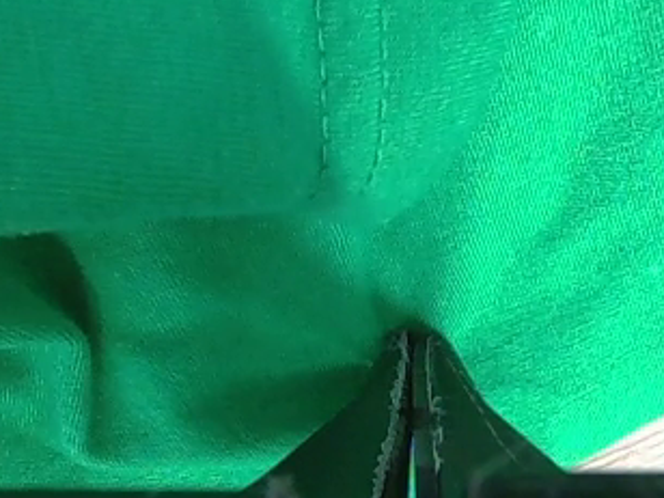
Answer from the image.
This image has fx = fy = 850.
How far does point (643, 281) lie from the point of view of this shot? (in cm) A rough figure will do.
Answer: 15 centimetres
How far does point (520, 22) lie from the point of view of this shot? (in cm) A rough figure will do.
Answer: 12 centimetres
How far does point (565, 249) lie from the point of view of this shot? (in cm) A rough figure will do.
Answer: 15 centimetres
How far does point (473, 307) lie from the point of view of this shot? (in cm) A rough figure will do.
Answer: 15 centimetres
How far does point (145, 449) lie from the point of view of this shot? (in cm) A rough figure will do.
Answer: 15 centimetres
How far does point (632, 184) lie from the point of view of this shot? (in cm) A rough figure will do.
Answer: 14 centimetres
